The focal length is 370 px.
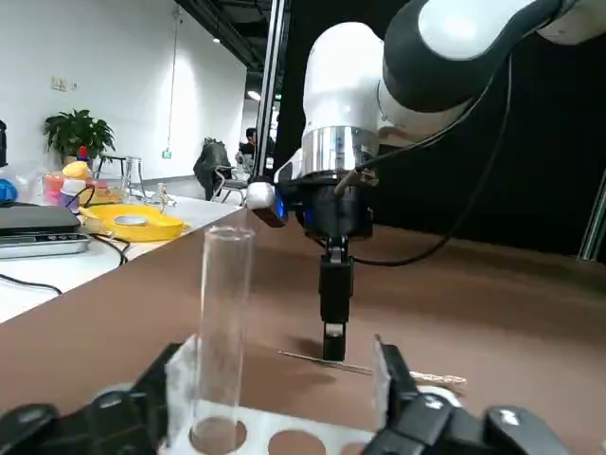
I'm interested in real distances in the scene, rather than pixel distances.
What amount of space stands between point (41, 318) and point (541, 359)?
590 mm

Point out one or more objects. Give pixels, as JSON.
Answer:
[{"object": "clear glass tube", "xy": [220, 341]}]

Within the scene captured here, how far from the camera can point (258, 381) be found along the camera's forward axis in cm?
33.8

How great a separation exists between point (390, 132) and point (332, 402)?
300mm

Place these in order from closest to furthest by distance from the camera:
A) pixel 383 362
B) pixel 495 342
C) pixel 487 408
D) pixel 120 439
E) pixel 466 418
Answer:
pixel 120 439, pixel 466 418, pixel 383 362, pixel 487 408, pixel 495 342

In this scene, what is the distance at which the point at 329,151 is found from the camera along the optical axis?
0.38m

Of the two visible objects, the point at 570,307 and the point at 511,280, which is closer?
the point at 570,307

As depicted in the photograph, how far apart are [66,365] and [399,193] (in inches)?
45.14

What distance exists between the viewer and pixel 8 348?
33.1 cm

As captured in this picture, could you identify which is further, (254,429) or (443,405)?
(254,429)

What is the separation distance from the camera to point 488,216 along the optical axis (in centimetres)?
127.0

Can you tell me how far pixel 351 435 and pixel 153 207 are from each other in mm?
767

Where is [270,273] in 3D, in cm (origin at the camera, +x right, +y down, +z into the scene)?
(-5.9, 7.0, 63.2)

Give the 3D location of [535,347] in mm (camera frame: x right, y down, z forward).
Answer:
(314, 156, 495)

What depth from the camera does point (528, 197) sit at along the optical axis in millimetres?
1238

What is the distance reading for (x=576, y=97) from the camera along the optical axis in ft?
3.80

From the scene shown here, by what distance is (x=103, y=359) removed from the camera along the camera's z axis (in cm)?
33.6

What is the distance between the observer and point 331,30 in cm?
42.8
